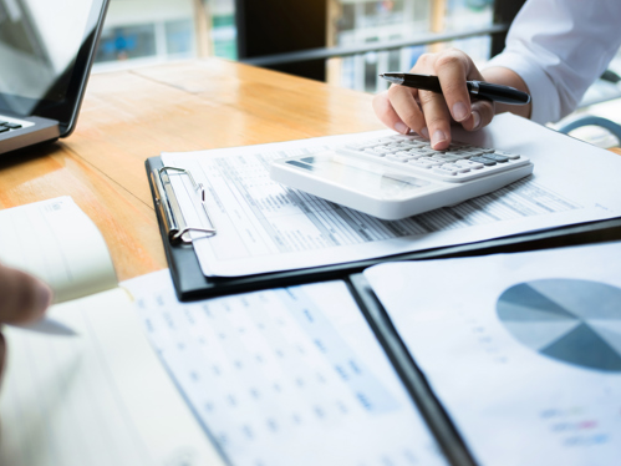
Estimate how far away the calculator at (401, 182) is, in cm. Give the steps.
Edges: (270, 170), (532, 163)
Real size: about 17.3 cm
Size in the image = sqrt((532 - 270)^2 + (170 - 163)^2) = 262 px
Focal length: about 640 px
Distance = focal length * real size / size in the image = 640 * 17.3 / 262 = 42.3 cm
